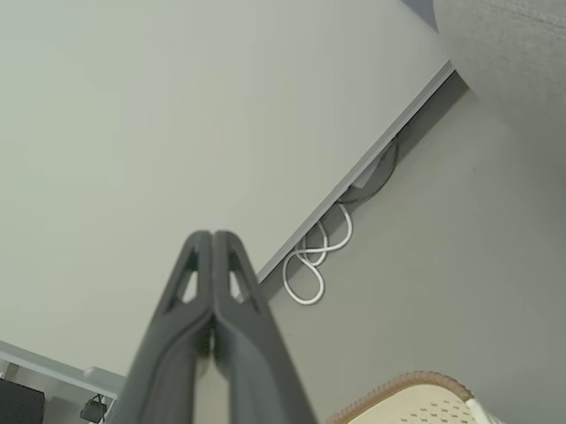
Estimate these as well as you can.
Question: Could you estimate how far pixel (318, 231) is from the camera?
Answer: 0.955 m

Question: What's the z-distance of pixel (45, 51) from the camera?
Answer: 0.606 m

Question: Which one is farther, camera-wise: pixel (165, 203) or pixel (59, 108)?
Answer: pixel (165, 203)

